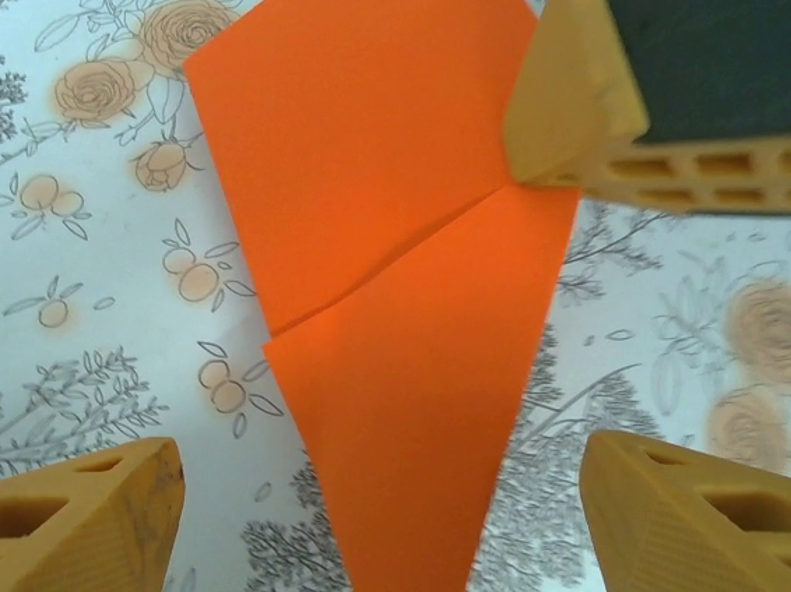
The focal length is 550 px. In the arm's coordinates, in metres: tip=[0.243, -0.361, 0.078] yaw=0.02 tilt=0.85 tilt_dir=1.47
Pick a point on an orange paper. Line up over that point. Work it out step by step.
Orange paper: at (352, 97)
Where the gripper would land: (363, 468)
Offset right in the picture: about -0.003 m
Offset up in the picture: about 0.093 m
Picture right, in the arm's axes = (cos(yaw), sin(yaw)) = (cos(0.02), sin(0.02)) = (1.000, 0.020)
Picture up, in the arm's axes = (-sin(yaw), cos(yaw)) = (-0.020, 1.000)
Move = offset right * picture right + offset up * picture up = -0.003 * (1.000, 0.020) + 0.093 * (-0.020, 1.000) = (-0.005, 0.093) m
Target = tip + move = (0.243, -0.361) + (-0.005, 0.093) = (0.238, -0.268) m
Length of the move = sqrt((-0.005)^2 + 0.093^2) = 0.093 m
Lined up before the move (within 0.02 m)? 0.093 >= 0.02, so no
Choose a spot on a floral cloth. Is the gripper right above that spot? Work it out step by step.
Floral cloth: at (94, 320)
Where the gripper would land: (363, 468)
Offset right in the picture: about -0.078 m
Offset up in the picture: about 0.044 m
Picture right, in the arm's axes = (cos(yaw), sin(yaw)) = (cos(0.02), sin(0.02)) = (1.000, 0.020)
Picture up, in the arm's axes = (-sin(yaw), cos(yaw)) = (-0.020, 1.000)
Move = offset right * picture right + offset up * picture up = -0.078 * (1.000, 0.020) + 0.044 * (-0.020, 1.000) = (-0.079, 0.042) m
Target = tip + move = (0.243, -0.361) + (-0.079, 0.042) = (0.164, -0.319) m
Length of the move = sqrt((-0.079)^2 + 0.042^2) = 0.089 m
Lined up (within 0.02 m)? 0.089 >= 0.02, so no
